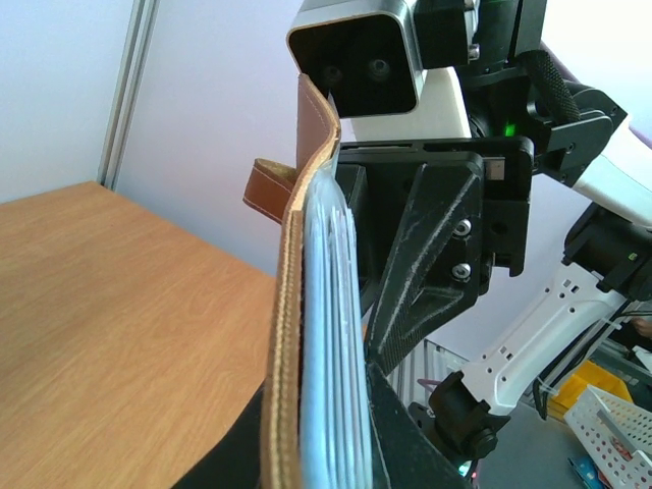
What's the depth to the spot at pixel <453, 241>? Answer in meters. 0.16
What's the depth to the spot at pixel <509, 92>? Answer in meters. 0.23
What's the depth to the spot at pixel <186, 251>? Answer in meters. 0.76
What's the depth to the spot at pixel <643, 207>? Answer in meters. 0.35
